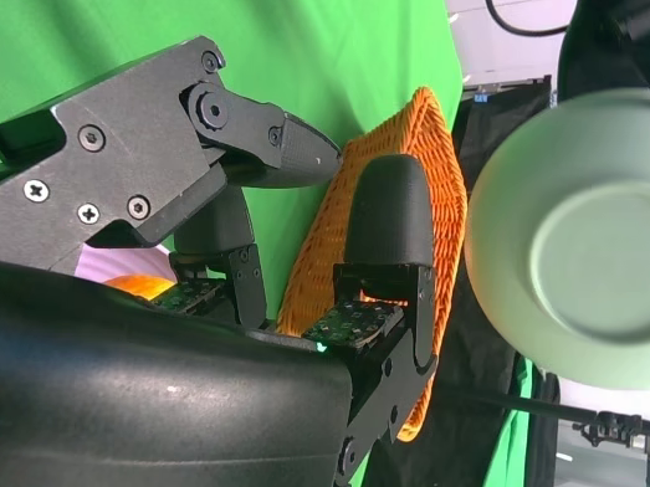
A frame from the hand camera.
Compute the depth of the bowl at pixel x=603, y=241 in camera coordinates. Answer in m. Just the number. -> 0.246
Which one's nearer, the point at x=292, y=142 or the point at x=440, y=134? -> point at x=292, y=142
Between the bowl at pixel x=603, y=241 and the point at x=471, y=364, what's the distance in m? Just the number. -> 0.683
Which is closer: the point at x=603, y=327, the point at x=471, y=364? -> point at x=603, y=327
